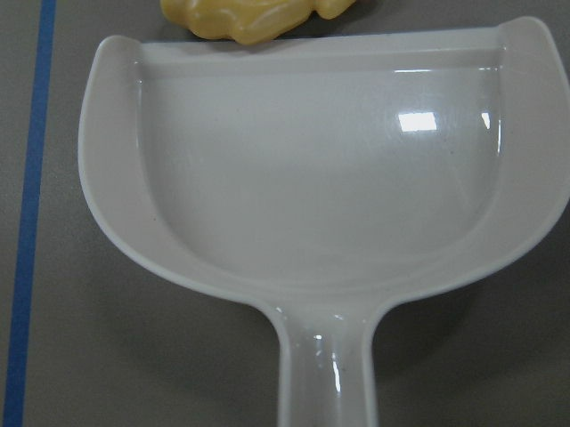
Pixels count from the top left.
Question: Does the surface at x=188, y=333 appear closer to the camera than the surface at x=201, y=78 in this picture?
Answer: Yep.

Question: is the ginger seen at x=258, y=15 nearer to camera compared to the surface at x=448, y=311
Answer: Nope.

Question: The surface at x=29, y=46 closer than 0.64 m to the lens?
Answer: Yep.

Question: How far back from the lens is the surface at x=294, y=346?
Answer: Around 0.140 m.

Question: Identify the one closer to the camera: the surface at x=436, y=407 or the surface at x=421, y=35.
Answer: The surface at x=436, y=407.

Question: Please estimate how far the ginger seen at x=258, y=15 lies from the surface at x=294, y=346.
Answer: Around 0.184 m.

